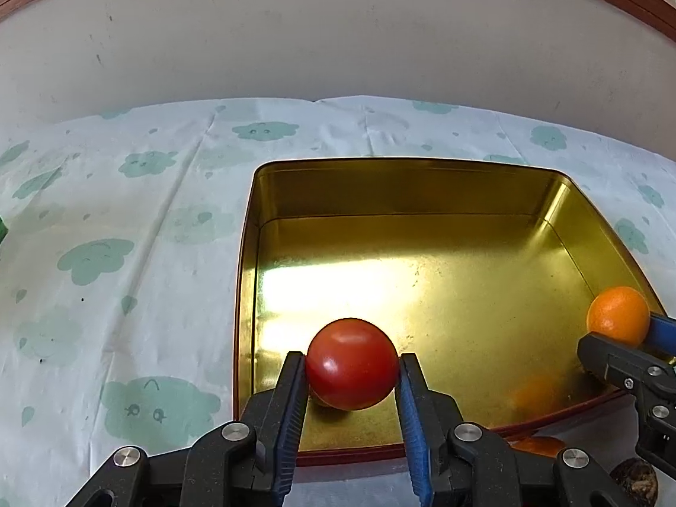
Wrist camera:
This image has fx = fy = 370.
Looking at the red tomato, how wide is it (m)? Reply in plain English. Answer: I'd estimate 0.028 m.
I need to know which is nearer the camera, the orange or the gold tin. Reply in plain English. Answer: The orange, by the look of it.
